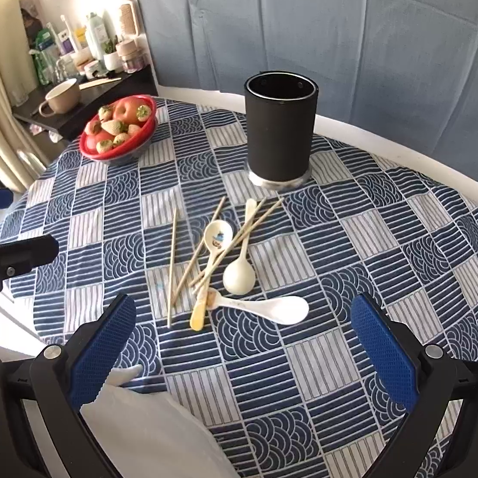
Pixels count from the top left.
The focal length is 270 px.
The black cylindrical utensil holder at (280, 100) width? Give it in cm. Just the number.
9.7

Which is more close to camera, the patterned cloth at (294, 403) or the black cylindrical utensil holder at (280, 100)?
patterned cloth

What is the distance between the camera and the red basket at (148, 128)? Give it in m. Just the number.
0.454

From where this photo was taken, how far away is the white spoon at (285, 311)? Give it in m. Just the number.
0.299

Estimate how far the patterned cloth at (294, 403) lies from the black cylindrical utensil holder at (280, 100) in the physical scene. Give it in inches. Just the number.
14.5

